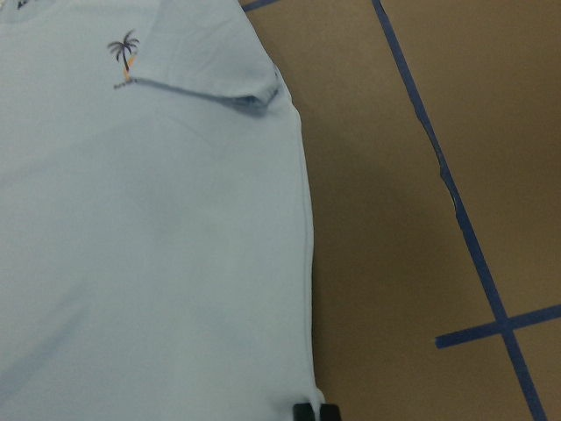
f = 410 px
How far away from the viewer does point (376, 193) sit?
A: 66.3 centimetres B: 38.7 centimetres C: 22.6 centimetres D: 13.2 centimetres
B
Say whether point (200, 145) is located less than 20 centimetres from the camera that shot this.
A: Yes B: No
B
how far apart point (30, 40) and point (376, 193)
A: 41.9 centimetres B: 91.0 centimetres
A
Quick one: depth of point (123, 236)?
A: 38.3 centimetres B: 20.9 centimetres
A
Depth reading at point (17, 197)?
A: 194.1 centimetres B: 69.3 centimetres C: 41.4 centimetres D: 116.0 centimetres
C
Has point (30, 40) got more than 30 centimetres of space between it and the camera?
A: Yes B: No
A
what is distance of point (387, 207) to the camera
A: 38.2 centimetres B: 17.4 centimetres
A
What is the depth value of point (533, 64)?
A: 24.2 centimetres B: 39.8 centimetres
B
